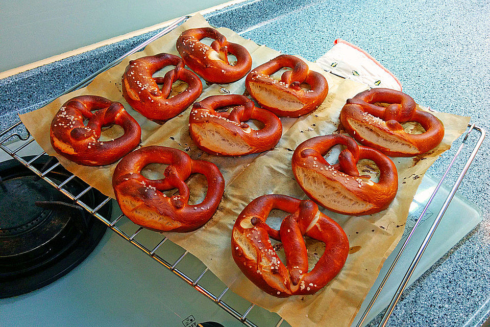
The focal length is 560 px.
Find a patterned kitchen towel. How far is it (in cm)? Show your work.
Position in the image: (357, 66)
Opposite edges: (325, 53), (401, 86)
Size in the image = sqrt((401 - 325)^2 + (86 - 53)^2) = 83 px
True size ≈ 11.9 cm
Distance from the camera = focal length * true size / size in the image = 560 * 11.9 / 83 = 80.3 cm
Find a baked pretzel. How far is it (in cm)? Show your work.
Position in the image: (293, 244)
Opposite edges: (233, 231), (344, 262)
Size in the image = sqrt((344 - 233)^2 + (262 - 231)^2) = 115 px
True size ≈ 11.5 cm
Distance from the camera = focal length * true size / size in the image = 560 * 11.5 / 115 = 56.0 cm
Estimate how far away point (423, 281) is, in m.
0.615
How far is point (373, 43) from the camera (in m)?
0.927
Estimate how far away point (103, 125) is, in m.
0.683
